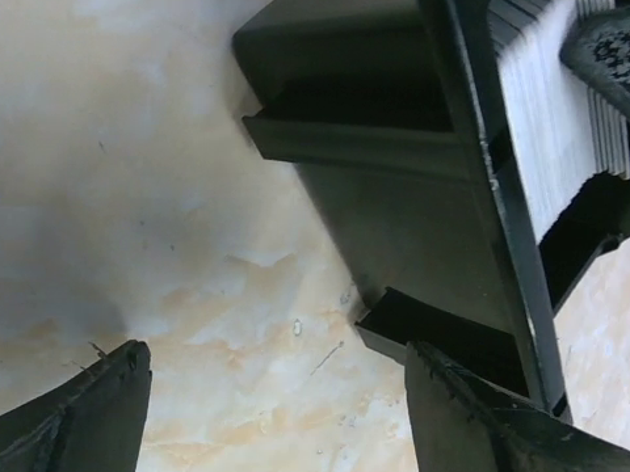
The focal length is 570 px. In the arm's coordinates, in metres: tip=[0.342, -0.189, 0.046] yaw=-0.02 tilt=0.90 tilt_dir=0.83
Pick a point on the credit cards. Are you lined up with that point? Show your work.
Credit cards: pixel (563, 112)
Spot straight below the gripper: (207, 324)
Gap right in the picture ≈ 0.059 m
Gap up in the picture ≈ 0.062 m
Picture right, in the arm's axes = (cos(yaw), sin(yaw)) = (cos(-0.02), sin(-0.02)) = (1.000, -0.020)
Picture up, in the arm's axes = (-sin(yaw), cos(yaw)) = (0.020, 1.000)
Move = gap right × picture right + gap up × picture up = 0.059 × (1.000, -0.020) + 0.062 × (0.020, 1.000) = (0.060, 0.061) m
Target = tip + move = (0.342, -0.189) + (0.060, 0.061) = (0.402, -0.128) m
Length of the move = √(0.060² + 0.061²) = 0.086 m
Lined up (within 0.02 m)? 0.086 ≥ 0.02, so no
